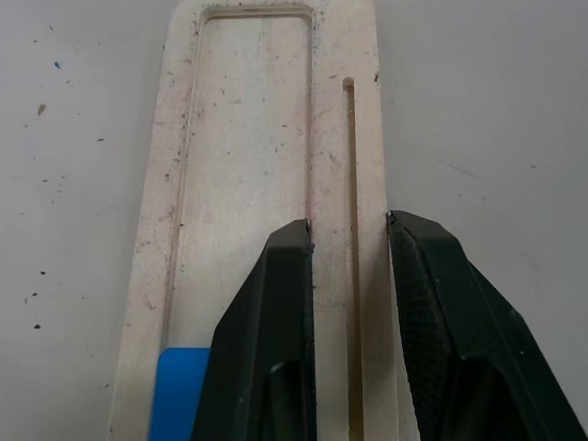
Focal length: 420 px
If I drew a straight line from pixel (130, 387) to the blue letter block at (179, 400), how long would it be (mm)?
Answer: 12mm
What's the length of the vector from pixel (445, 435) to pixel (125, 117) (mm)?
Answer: 106mm
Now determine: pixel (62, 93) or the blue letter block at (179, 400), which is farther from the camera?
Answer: pixel (62, 93)
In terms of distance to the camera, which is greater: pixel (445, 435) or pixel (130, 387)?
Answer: pixel (130, 387)
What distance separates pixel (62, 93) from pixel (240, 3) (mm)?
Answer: 58mm
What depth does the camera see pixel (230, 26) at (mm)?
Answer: 126mm
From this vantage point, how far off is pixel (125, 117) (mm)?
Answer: 116mm
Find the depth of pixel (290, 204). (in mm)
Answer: 108mm
